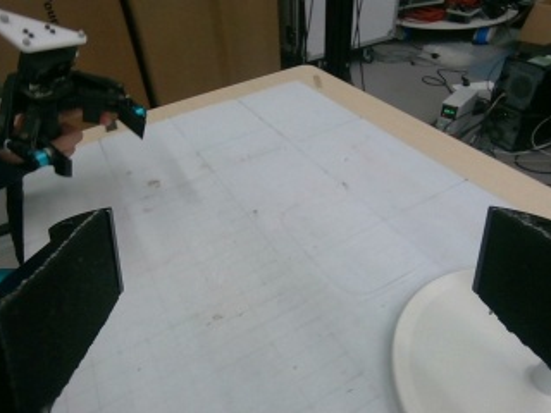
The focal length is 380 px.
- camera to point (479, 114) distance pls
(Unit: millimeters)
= 1692
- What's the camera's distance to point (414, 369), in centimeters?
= 28.2
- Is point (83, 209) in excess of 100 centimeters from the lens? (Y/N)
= N
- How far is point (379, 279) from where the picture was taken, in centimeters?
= 35.9
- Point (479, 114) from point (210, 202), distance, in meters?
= 1.620
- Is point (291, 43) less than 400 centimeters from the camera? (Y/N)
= Y
